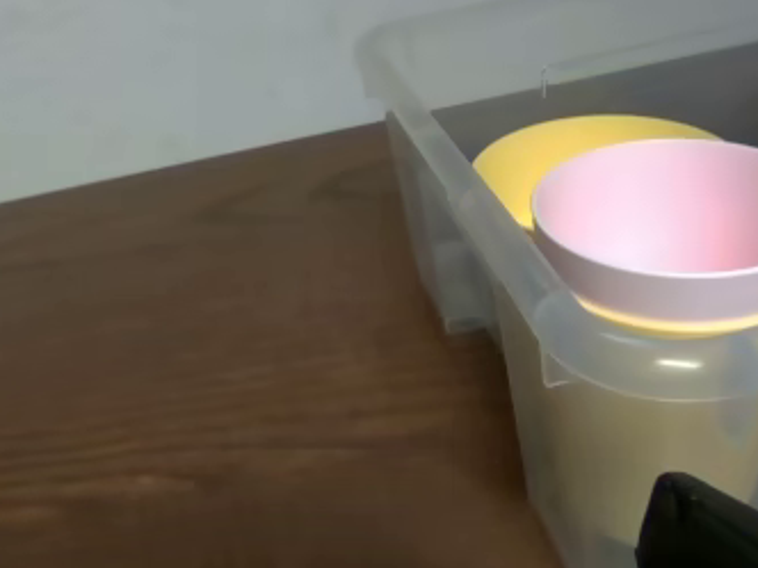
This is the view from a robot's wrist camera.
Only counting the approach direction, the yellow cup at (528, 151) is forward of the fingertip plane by 304 millimetres.
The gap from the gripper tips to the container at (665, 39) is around 375 millimetres.
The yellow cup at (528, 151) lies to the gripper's right.
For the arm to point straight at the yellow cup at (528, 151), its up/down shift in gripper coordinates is 51 millimetres down.
